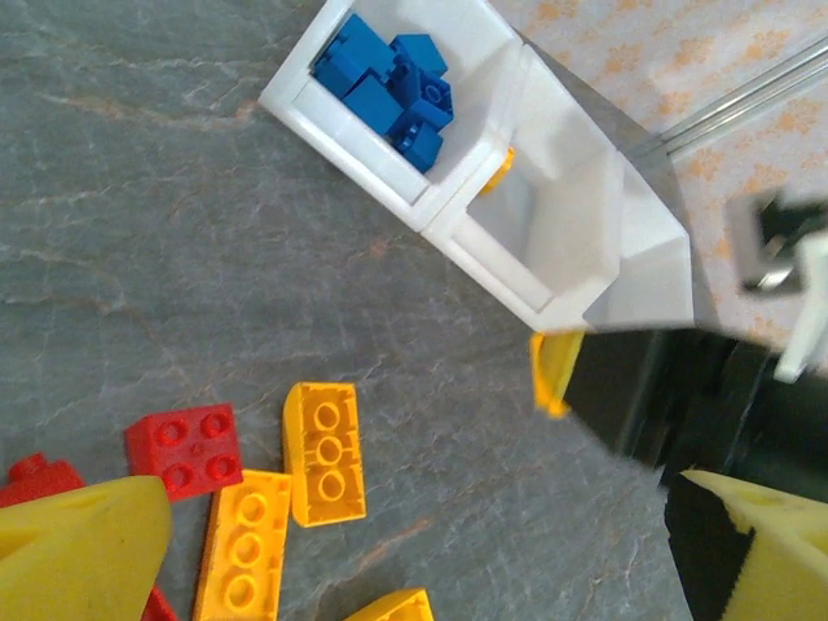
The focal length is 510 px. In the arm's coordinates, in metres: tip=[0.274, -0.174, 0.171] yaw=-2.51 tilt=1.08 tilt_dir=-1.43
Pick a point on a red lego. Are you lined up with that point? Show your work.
Red lego: pixel (188, 446)
Spot straight below the gripper: (161, 526)
Error right in the image ≈ -0.006 m, after correcting for the viewing angle (in raw pixels, the point is right of the landing spot)
Error up in the image ≈ 0.026 m
Image right, in the arm's axes = (cos(yaw), sin(yaw)) = (cos(-2.51), sin(-2.51)) = (-0.807, -0.590)
Image up, in the arm's axes = (-sin(yaw), cos(yaw)) = (0.590, -0.807)
Move = error right × image right + error up × image up = -0.006 × (-0.807, -0.590) + 0.026 × (0.590, -0.807) = (0.020, -0.017) m
New position = tip + move = (0.274, -0.174) + (0.020, -0.017) = (0.294, -0.191) m
Distance to move = √(0.020² + (-0.017)²) = 0.026 m
Lined up (within 0.02 m)? 0.026 ≥ 0.02, so no
